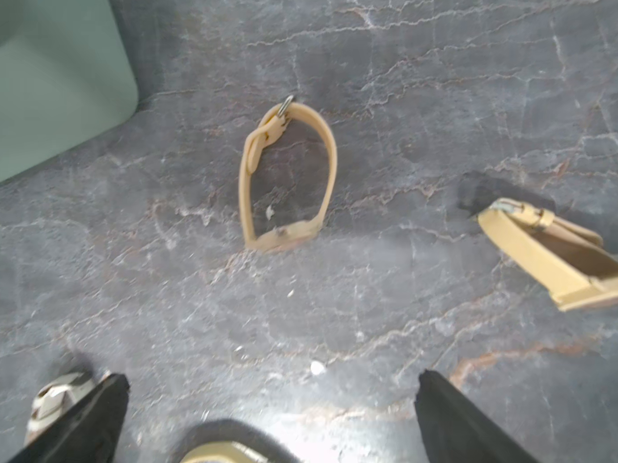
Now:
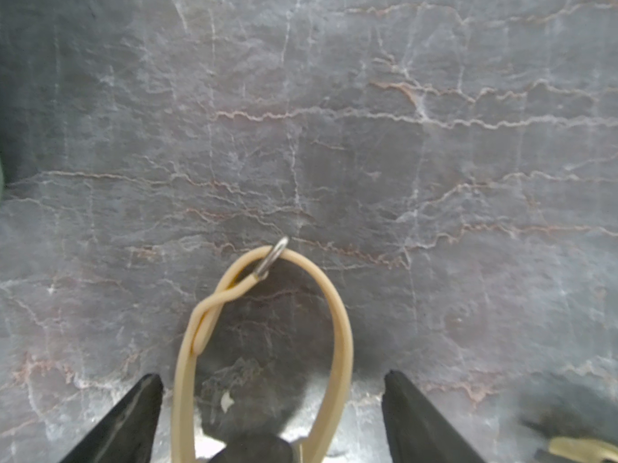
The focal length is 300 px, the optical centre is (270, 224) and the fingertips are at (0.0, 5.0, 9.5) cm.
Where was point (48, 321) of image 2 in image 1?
[162, 178]
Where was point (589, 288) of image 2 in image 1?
[494, 113]
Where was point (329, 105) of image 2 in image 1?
[312, 28]
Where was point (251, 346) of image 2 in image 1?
[280, 178]
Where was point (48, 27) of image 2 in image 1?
[150, 14]
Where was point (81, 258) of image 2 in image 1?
[178, 140]
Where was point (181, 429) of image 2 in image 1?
[246, 213]
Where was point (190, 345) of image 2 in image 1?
[245, 165]
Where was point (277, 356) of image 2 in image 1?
[297, 183]
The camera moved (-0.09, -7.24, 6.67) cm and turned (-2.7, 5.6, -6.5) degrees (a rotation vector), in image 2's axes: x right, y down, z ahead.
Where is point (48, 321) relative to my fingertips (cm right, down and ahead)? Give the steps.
Same point in image 1: (162, 178)
Lens distortion: small
Corrected for the turn = (162, 178) rotated by (2.7, -5.6, 6.5) degrees = (134, 147)
Shift in y = 147 - 321 = -174 px
Pixels from centre = 147 - 224 = -77 px
Depth = (focal length * move down - pixels from centre * move ahead) / shift = (300 * (-7.24) - (-77) * 6.67) / (-174) = (-2172 - (-513.59)) / (-174) = -1658.41 / (-174) = 9.5 cm
Right of the camera: about -7.1 cm
Down from the camera: about 2.9 cm
From the fingertips = (right, down, depth) - fingertips = (-7.1, 2.9, 9.5) - (0.0, 5.0, 9.5) = (-7.1, -2.1, 0.0) cm
If I closed now, would that point be between the fingertips? no
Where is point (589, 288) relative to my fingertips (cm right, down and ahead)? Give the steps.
Same point in image 1: (494, 113)
Lens distortion: small, but non-square pixels can throw off triangulation
Depth: about 10.6 cm
Right of the camera = (x - centre x) * depth / focal length = (589 - 270) * 10.6 / 300 = 11.3 cm
Down from the camera = (y - centre y) * depth / focal length = (288 - 224) * 10.6 / 300 = 2.3 cm
From the fingertips = (right, down, depth) - fingertips = (11.3, 2.3, 10.6) - (0.0, 5.0, 9.5) = (11.3, -2.7, 1.1) cm
If I closed now, would that point be between the fingertips? no
